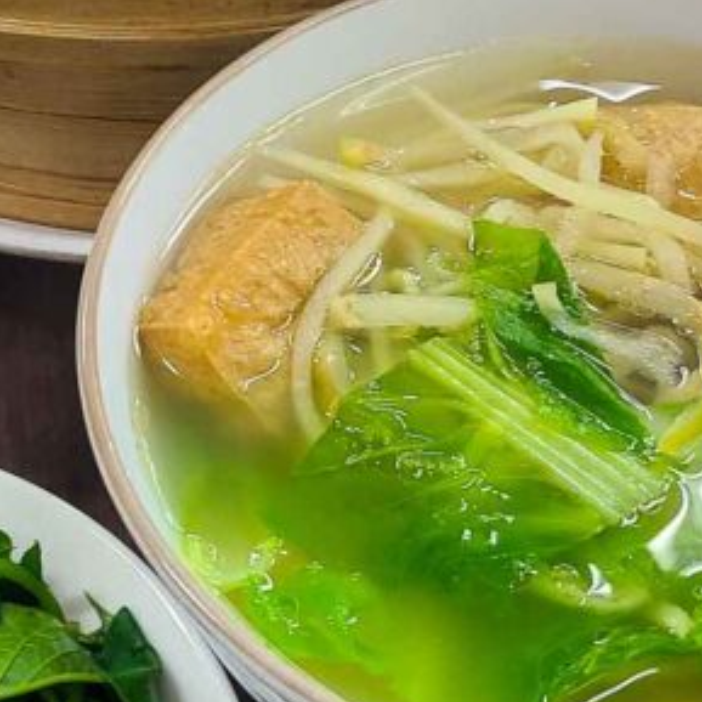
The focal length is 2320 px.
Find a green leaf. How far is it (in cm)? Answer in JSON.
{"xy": [460, 477], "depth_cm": 38.1}
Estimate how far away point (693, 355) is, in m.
0.401
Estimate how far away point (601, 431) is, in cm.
38.7
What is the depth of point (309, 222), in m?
0.416
